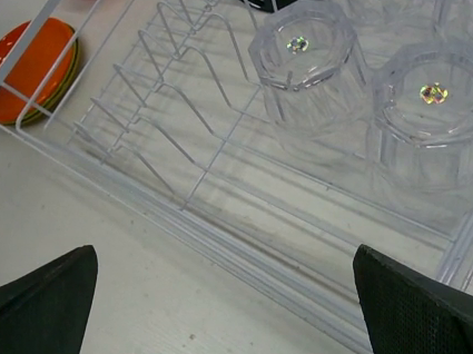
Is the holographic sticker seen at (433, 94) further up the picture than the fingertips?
Yes.
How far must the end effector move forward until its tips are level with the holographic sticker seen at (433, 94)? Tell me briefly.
That'd be 3.9 inches.
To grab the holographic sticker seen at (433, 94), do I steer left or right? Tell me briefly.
Right, I think.
